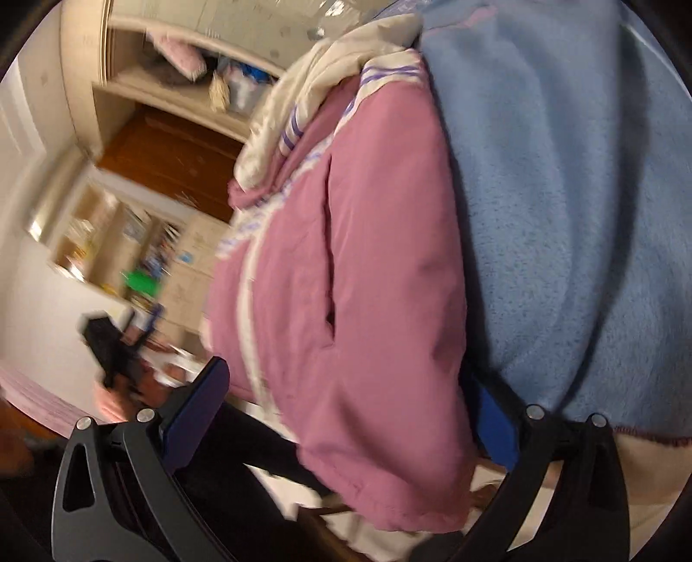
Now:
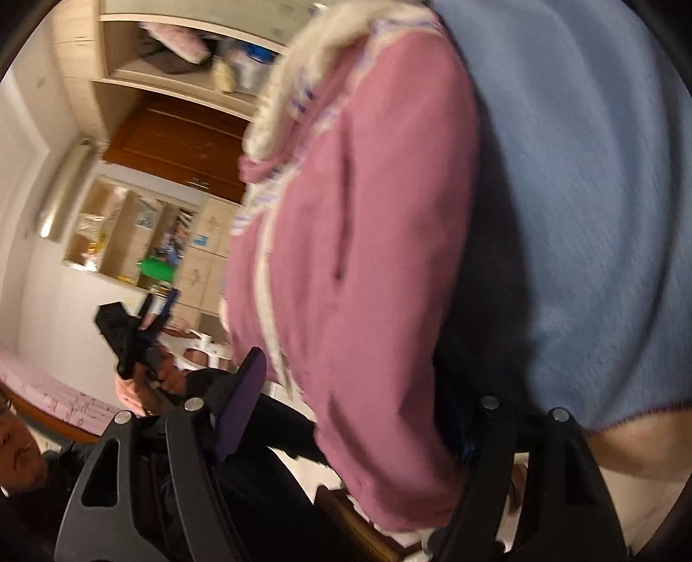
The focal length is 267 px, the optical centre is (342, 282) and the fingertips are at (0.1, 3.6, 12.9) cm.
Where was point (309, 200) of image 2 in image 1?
[291, 235]
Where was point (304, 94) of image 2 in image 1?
[291, 129]
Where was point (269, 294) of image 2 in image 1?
[251, 320]
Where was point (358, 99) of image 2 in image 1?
[340, 143]
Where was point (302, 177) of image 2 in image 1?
[285, 211]
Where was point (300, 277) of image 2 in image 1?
[281, 308]
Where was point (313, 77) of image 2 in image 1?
[300, 114]
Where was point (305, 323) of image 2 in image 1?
[286, 352]
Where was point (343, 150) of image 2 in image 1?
[325, 190]
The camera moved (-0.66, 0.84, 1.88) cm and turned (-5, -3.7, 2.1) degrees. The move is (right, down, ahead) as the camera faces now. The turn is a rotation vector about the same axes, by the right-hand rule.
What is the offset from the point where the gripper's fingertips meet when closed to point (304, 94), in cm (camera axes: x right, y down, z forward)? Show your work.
In image 1: (291, 129)
Lens distortion: too large to triangulate
Depth ≈ 23.2 cm
Right of the camera ≈ -4.1 cm
Down from the camera ≈ -20.2 cm
Offset = (right, down, depth) − fingertips = (-4.1, -20.2, 23.2) − (0.1, 3.6, 12.9) = (-4.2, -23.8, 10.3) cm
Would the fingertips close on that exact spot? no
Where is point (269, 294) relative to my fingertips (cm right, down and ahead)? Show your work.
In image 1: (251, 320)
Lens distortion: small
Without the rotation = (251, 320) rotated by (5, 3.7, -2.1) degrees = (272, 299)
Shift in y = 299 − 294 = 5 px, too small to triangulate
Depth ≈ 30.1 cm
Right of the camera ≈ -8.5 cm
Down from the camera ≈ 1.3 cm
Offset = (right, down, depth) − fingertips = (-8.5, 1.3, 30.1) − (0.1, 3.6, 12.9) = (-8.6, -2.3, 17.2) cm
Would the fingertips close on that exact spot? no
